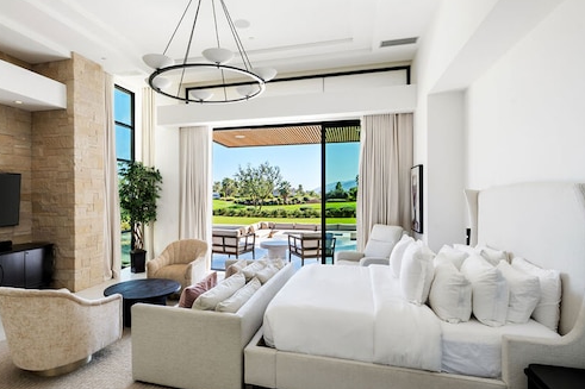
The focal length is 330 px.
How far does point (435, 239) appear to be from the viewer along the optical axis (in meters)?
4.23

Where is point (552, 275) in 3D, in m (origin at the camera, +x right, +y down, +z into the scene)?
(1.50, 0.48, 2.12)

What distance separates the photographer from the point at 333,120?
5804 millimetres

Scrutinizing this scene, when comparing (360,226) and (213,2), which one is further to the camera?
(360,226)

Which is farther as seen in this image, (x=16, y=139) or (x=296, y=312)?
(x=16, y=139)

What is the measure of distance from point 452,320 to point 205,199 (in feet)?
15.5

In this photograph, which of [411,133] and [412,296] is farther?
[411,133]

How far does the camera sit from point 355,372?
2.04m

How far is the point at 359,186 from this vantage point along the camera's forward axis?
5603 mm

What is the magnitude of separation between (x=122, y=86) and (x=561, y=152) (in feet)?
20.7

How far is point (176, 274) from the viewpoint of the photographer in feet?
13.8

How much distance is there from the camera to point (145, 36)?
14.2 feet

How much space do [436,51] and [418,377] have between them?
3.26 meters

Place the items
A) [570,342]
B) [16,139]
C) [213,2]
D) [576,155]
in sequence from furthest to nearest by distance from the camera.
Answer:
[16,139] > [213,2] > [576,155] > [570,342]

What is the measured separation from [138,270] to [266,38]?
443cm

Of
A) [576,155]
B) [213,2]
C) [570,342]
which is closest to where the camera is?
[570,342]

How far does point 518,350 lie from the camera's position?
190 cm

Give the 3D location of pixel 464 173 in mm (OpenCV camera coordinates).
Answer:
(1973, -248, 4145)

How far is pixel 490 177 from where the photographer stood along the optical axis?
343 centimetres

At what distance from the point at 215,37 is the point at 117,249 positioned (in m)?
3.74

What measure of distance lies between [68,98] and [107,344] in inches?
141

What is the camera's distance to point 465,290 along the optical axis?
2163mm

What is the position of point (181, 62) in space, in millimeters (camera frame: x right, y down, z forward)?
(-1781, -2102, 5192)
